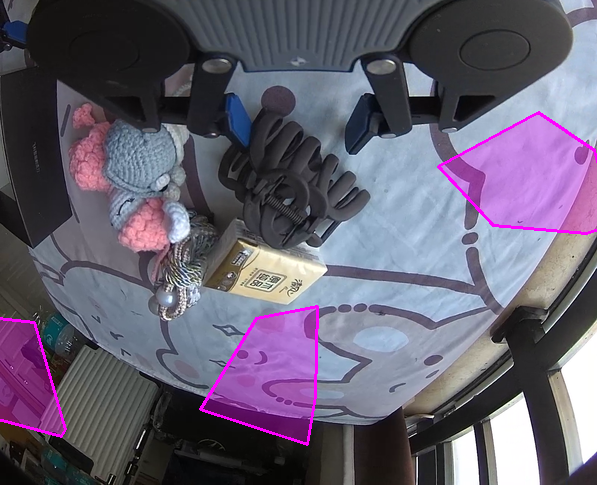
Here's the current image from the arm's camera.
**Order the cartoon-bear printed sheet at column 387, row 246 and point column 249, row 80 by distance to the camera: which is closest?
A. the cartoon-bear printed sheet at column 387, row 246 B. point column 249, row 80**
B

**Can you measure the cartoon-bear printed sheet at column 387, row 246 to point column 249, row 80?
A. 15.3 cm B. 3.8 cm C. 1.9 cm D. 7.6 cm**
A

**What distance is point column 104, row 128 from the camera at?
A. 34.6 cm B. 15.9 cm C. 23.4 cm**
B

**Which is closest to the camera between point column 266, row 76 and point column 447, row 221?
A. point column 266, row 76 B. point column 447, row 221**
A

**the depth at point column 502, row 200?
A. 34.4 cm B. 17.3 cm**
B

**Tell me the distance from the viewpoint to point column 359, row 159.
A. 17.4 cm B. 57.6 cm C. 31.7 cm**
A

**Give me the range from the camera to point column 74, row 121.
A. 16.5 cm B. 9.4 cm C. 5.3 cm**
A

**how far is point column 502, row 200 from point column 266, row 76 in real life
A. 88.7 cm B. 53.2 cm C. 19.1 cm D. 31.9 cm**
C

